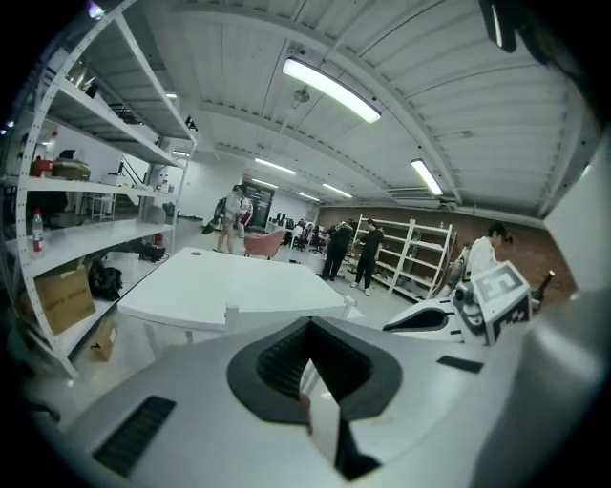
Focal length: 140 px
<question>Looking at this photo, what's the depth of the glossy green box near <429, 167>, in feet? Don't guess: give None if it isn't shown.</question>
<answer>None</answer>
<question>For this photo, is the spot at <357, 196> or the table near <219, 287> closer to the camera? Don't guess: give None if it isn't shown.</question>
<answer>The table near <219, 287>.</answer>
